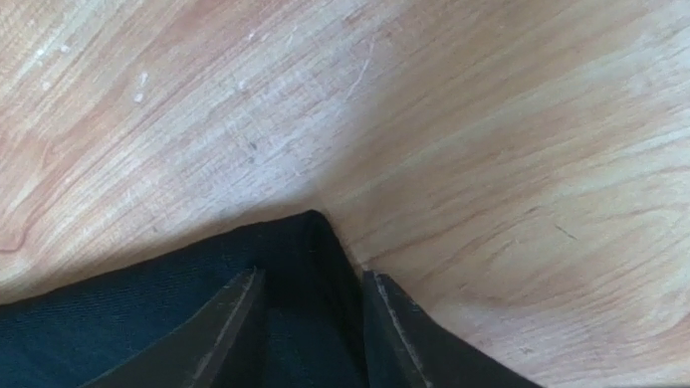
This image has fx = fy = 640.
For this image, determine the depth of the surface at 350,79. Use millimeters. 130 mm
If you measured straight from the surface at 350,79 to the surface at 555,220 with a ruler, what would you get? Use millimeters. 50 mm
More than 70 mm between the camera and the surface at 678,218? Yes
